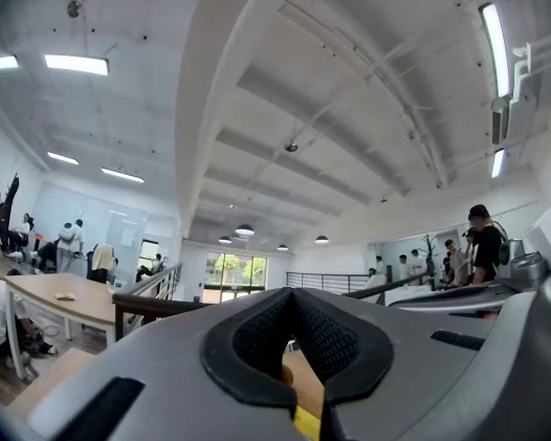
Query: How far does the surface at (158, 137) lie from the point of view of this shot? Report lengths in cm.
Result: The camera is separated from the surface at (158, 137) by 295.9 cm.
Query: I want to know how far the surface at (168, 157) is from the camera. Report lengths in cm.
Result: Looking through the camera, the surface at (168, 157) is about 361.2 cm away.
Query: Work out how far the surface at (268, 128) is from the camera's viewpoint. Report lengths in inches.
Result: Looking through the camera, the surface at (268, 128) is about 109.5 in away.
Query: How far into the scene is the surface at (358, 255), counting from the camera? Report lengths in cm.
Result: The range from the camera to the surface at (358, 255) is 538.7 cm.
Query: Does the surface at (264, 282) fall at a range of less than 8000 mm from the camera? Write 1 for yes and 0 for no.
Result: 1
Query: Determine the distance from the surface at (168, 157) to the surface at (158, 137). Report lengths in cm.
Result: Measured in 3D, the distance from the surface at (168, 157) to the surface at (158, 137) is 70.9 cm.
